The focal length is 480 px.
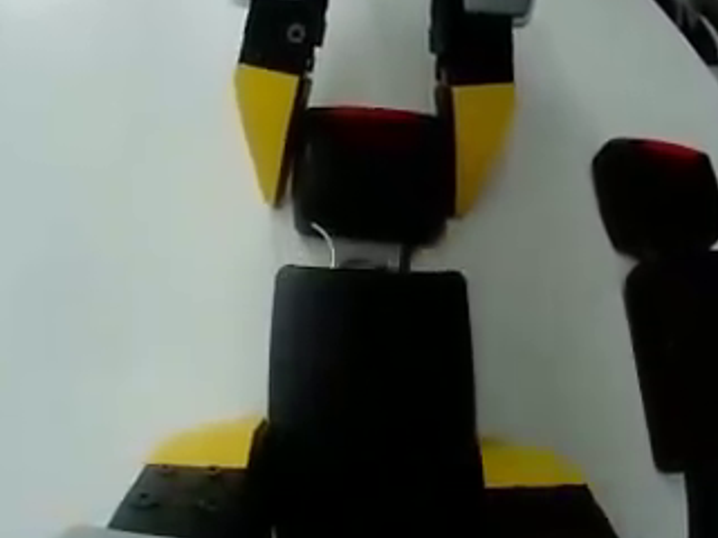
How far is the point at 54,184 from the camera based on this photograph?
16.5cm

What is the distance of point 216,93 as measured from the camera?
19.3 centimetres

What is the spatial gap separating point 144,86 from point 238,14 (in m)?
0.07

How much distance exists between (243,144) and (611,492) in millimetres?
183

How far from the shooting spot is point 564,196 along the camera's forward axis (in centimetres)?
17.7

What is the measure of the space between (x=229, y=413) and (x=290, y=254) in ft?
0.18

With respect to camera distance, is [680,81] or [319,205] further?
[680,81]

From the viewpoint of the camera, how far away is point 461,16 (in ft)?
0.43

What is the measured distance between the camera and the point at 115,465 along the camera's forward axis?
0.394ft

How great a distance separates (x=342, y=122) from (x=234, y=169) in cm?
4.8

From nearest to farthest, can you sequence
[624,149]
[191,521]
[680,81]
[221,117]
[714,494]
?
[191,521], [714,494], [624,149], [221,117], [680,81]

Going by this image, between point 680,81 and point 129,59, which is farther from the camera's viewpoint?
point 680,81

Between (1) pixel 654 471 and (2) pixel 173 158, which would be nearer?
(1) pixel 654 471

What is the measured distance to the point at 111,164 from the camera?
0.560ft

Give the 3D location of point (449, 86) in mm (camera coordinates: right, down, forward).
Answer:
(29, -57, 139)

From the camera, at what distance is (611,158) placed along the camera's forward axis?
0.539 ft

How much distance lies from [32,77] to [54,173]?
8.3 centimetres

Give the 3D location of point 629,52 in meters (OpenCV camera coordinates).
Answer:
(0.169, -0.129, 0.236)

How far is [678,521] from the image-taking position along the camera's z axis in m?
0.12

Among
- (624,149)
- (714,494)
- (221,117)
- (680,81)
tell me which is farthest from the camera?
(680,81)

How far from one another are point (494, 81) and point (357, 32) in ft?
0.36

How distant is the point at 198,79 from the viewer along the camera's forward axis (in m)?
0.20

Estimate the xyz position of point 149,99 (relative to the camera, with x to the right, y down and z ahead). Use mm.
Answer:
(-95, -74, 189)
